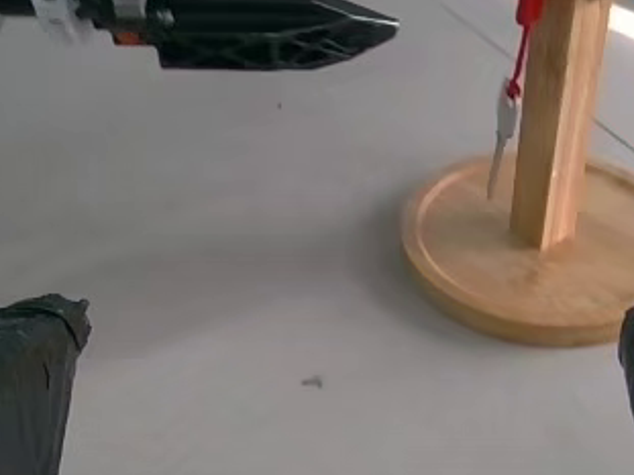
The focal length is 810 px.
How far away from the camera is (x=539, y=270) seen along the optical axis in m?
0.347

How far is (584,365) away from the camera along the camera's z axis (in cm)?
31.8

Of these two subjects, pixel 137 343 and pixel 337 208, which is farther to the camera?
pixel 337 208

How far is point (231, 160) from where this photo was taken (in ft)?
1.449

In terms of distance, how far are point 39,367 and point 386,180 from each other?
345mm

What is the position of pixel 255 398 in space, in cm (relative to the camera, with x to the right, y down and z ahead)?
(-2.4, 6.3, 31.4)

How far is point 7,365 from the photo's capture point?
0.075 metres

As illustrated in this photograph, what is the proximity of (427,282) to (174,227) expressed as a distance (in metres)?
0.132

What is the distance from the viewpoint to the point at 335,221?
39.7 cm

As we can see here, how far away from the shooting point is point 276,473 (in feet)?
0.944

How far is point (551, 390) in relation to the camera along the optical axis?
31.0cm

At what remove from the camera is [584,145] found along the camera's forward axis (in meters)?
0.330

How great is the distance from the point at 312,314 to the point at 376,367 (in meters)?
0.040

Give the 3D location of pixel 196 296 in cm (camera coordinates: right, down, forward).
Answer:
(-5.4, 2.7, 35.9)

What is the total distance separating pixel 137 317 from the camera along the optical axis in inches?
13.85

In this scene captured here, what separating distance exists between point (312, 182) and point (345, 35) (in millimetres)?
150

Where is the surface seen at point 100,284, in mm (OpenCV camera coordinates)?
(-101, 22, 369)

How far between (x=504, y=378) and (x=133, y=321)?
0.519 feet

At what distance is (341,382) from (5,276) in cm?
17.5
